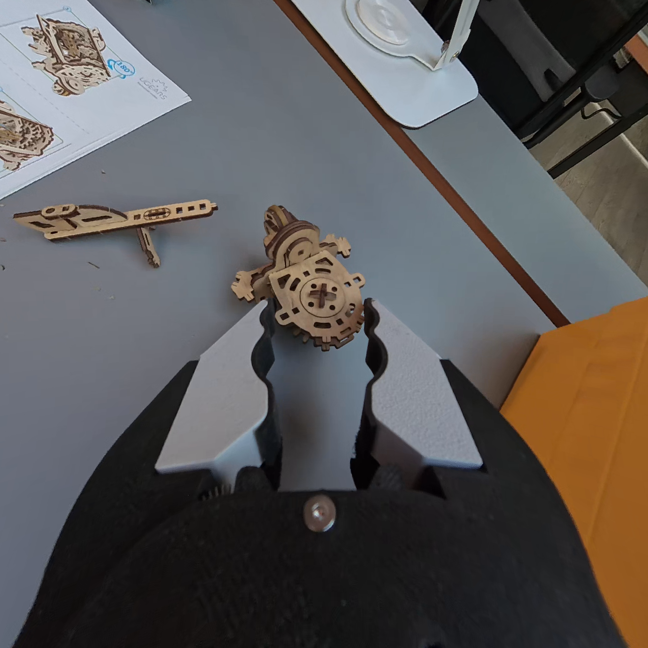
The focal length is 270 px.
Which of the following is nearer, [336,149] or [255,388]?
[255,388]

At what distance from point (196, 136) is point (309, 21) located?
0.182m

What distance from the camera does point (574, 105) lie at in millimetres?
880

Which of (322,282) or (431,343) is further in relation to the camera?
(431,343)

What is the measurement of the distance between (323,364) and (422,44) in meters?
0.373

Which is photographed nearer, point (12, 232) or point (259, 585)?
point (259, 585)

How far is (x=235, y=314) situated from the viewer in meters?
0.160

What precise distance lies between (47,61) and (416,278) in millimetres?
270

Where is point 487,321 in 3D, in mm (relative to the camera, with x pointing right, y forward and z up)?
(135, 225, 2)

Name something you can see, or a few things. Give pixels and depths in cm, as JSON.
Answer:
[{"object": "peg", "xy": [115, 219], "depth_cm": 13.9}, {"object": "grey table", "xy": [245, 158], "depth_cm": 19.2}, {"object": "wooden gear assembly", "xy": [308, 277], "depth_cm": 14.2}]

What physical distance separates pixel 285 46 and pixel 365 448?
12.90 inches

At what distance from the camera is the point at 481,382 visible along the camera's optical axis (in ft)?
0.675

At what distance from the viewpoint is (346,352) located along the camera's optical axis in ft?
0.579

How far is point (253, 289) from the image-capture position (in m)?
0.148

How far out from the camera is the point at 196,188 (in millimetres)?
173

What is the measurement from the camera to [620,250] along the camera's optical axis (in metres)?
1.920

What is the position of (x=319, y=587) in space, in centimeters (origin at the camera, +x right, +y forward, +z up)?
(-0.1, 4.2, -4.0)

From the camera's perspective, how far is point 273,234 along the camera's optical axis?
0.143 metres
